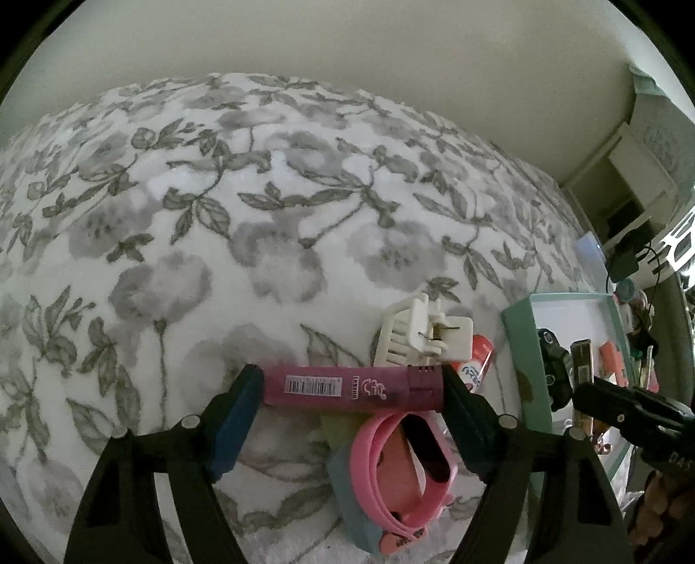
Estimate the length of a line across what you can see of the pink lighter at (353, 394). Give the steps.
Physical size: about 1.9 cm
Endpoints: (353, 367), (353, 411)
Size in the image = 411 - 367 = 44 px
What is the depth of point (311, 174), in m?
0.188
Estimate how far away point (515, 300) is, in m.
0.206
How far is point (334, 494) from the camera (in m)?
0.109
